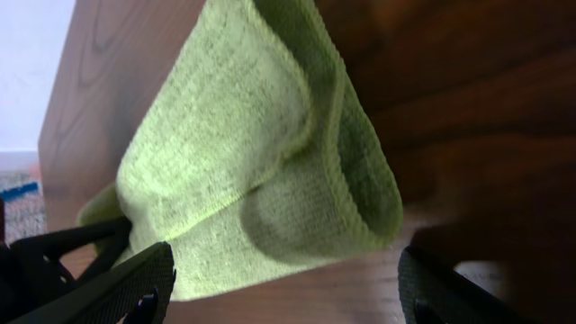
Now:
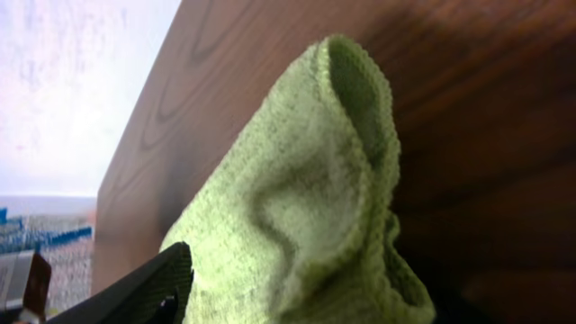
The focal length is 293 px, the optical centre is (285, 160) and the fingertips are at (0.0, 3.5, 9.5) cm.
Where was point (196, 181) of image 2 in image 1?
[143, 105]
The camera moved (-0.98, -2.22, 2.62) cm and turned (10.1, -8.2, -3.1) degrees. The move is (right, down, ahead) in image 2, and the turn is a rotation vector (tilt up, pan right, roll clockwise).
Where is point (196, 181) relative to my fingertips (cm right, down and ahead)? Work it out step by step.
Same point in image 1: (143, 105)
Lens distortion: small
With the camera's turn undone = (143, 105) rotated by (-10.1, 8.2, 3.1) degrees = (195, 153)
Shift in y = 153 - 181 = -28 px
Pixels from centre = 153 - 160 = -7 px
Depth = (focal length × move down - pixels from centre × move ahead) / shift = (293 × (-2.22) - (-7) × 2.62) / (-28) = (-650.46 - (-18.34)) / (-28) = -632.12 / (-28) = 22.6 cm
Right of the camera = (x - centre x) × depth / focal length = (196 - 285) × 22.6 / 293 = -6.9 cm
Down from the camera = (y - centre y) × depth / focal length = (181 - 160) × 22.6 / 293 = 1.6 cm
Offset = (right, down, depth) - fingertips = (-6.9, 1.6, 22.6) - (0.0, 3.5, 9.5) = (-6.9, -1.9, 13.1) cm
Is that point where the fingertips would close? no
